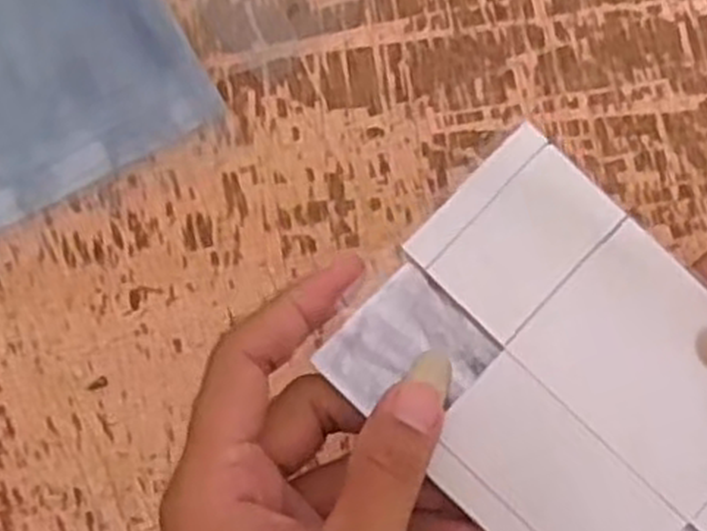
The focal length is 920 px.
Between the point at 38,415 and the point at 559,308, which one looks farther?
the point at 38,415

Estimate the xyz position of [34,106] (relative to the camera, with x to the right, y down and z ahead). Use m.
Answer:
(-0.142, -0.070, 0.437)

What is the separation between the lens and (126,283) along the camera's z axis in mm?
406

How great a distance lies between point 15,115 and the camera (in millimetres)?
437

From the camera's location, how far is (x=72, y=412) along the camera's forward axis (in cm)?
38.8

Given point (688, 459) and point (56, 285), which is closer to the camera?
point (688, 459)

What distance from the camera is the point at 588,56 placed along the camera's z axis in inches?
16.21

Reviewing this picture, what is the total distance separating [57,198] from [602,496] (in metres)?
0.274

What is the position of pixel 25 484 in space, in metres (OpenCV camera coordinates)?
(-0.131, 0.089, 0.380)

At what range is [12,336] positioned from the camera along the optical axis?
0.405 m

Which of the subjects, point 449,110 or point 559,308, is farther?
point 449,110

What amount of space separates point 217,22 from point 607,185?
196 millimetres

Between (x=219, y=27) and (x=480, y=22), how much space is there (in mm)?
121

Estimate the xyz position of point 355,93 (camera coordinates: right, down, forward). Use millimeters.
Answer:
(2, -77, 423)

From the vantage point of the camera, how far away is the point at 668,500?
272 millimetres

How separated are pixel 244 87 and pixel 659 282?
0.731 feet

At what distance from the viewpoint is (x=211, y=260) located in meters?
0.405

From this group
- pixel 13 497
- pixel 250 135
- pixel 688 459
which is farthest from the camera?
pixel 250 135

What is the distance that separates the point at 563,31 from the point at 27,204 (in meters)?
0.252

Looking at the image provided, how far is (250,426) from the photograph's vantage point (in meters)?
0.272

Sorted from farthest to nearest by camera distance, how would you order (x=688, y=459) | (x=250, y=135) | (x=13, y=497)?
(x=250, y=135)
(x=13, y=497)
(x=688, y=459)

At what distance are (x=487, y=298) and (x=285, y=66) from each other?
19.2cm

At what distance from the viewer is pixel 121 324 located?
0.400 metres
